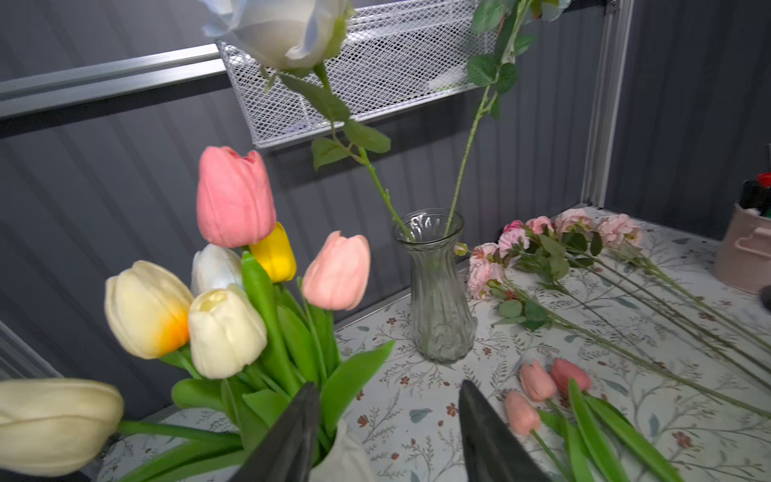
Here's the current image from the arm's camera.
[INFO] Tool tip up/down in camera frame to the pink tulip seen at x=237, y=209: Up
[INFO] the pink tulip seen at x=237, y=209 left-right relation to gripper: Left
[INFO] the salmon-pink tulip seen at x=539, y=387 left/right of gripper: Right
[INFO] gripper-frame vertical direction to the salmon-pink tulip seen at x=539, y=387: Down
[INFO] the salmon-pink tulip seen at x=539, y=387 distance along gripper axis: 16.1 cm
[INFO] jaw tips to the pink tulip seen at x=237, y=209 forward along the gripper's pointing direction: 5.6 cm
